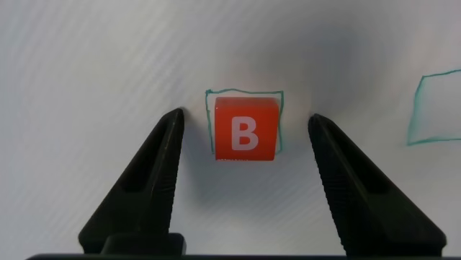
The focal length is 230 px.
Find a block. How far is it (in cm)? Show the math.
Location: (245, 115)
Edges: (215, 128), (277, 128)
Span in pixels = 277 - 215 = 62 px
Real span ≈ 3.0 cm
Distance = focal length · real span / span in pixels = 230 · 3.0 / 62 = 11.1 cm
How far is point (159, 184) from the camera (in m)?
0.08
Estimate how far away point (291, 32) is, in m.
0.11
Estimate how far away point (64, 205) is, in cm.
14.5
